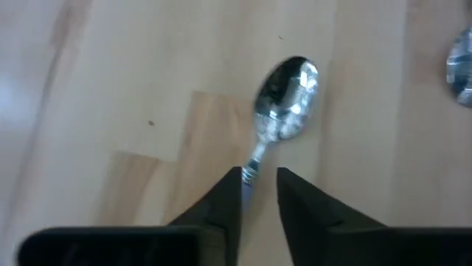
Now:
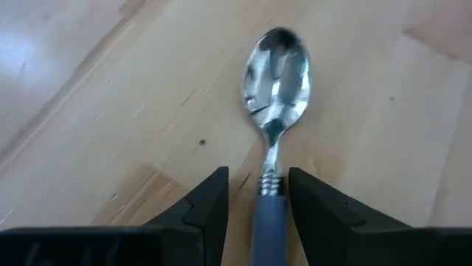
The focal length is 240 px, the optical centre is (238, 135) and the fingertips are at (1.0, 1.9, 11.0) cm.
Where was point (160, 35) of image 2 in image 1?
[91, 52]
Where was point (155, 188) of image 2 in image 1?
[131, 164]
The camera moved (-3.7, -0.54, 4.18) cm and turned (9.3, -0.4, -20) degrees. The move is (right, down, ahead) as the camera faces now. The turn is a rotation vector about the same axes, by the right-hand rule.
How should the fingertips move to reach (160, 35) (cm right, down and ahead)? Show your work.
In image 1: (91, 52)
Lens distortion: small
With the camera's turn undone = (91, 52) rotated by (-9.3, 0.4, 20) degrees = (130, 52)
Disparity in x = 130 - 160 = -30 px
Pixels from centre = 130 - 238 = -108 px
Depth = (focal length * move right - pixels from centre * move ahead) / disparity = (240 * (-3.7) - (-108) * 4.18) / (-30) = (-888 - (-451.44)) / (-30) = -436.56 / (-30) = 14.6 cm
Right of the camera = (x - centre x) * depth / focal length = (160 - 238) * 14.6 / 240 = -4.7 cm
Down from the camera = (y - centre y) * depth / focal length = (35 - 135) * 14.6 / 240 = -6.1 cm
From the fingertips = (right, down, depth) - fingertips = (-4.7, -6.1, 14.6) - (1.0, 1.9, 11.0) = (-5.7, -8.0, 3.6) cm
Between the fingers? no
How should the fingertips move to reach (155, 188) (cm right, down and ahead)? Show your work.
In image 1: (131, 164)
Lens distortion: small
With the camera's turn undone = (131, 164) rotated by (-9.3, 0.4, 20) degrees = (121, 164)
Disparity in x = 121 - 155 = -34 px
Pixels from centre = 121 - 238 = -117 px
Depth = (focal length * move right - pixels from centre * move ahead) / disparity = (240 * (-3.7) - (-117) * 4.18) / (-34) = (-888 - (-489.06)) / (-34) = -398.94 / (-34) = 11.7 cm
Right of the camera = (x - centre x) * depth / focal length = (155 - 238) * 11.7 / 240 = -4.0 cm
Down from the camera = (y - centre y) * depth / focal length = (188 - 135) * 11.7 / 240 = 2.6 cm
From the fingertips = (right, down, depth) - fingertips = (-4.0, 2.6, 11.7) - (1.0, 1.9, 11.0) = (-5.0, 0.7, 0.7) cm
Between the fingers? no
